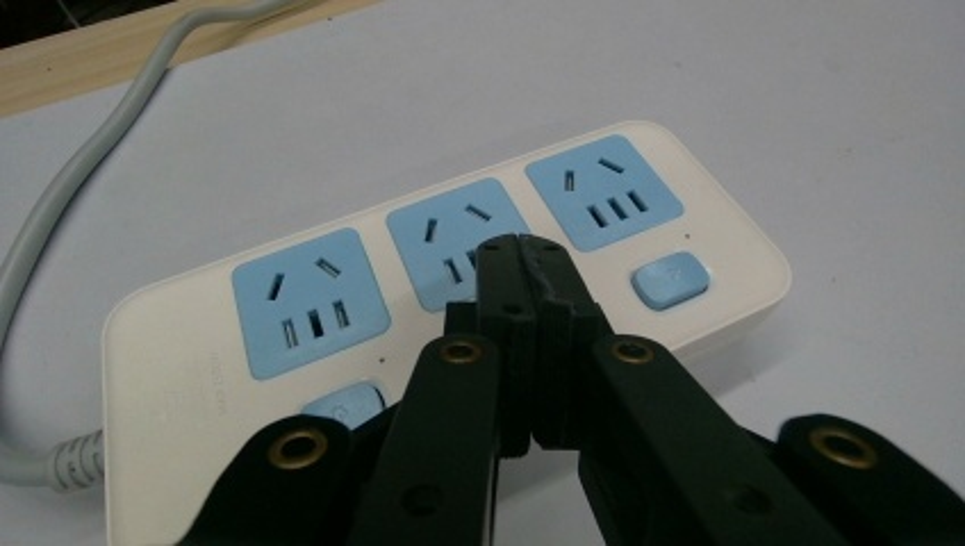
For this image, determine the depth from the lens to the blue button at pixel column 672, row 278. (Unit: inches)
4.7 in from the camera.
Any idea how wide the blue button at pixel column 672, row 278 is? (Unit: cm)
That'd be about 1.1 cm.
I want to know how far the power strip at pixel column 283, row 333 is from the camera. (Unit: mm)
It's 117 mm away.
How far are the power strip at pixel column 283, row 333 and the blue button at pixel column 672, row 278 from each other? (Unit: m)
Approximately 0.095 m.
